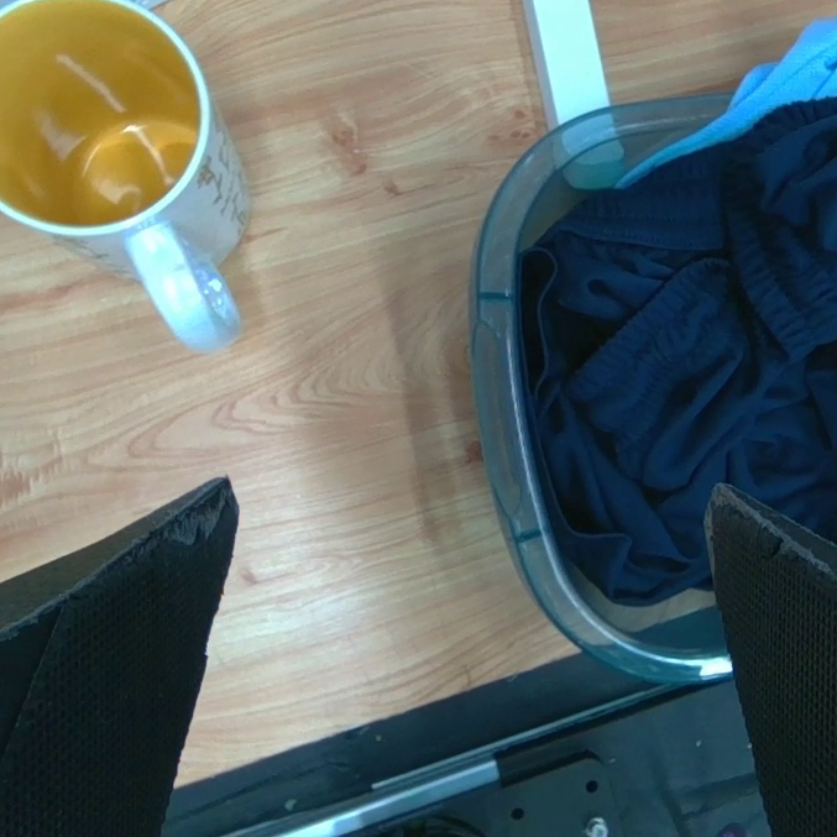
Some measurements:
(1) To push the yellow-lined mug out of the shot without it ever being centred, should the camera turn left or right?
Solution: Right
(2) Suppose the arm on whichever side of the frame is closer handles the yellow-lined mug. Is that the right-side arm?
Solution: No
